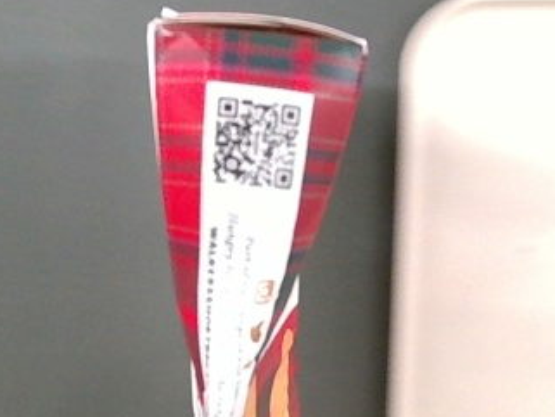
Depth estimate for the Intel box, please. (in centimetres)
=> Intel box not found
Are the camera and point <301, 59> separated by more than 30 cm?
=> no
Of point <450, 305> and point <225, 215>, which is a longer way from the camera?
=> point <450, 305>
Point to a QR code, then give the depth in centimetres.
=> <255, 146>, 11.9 cm
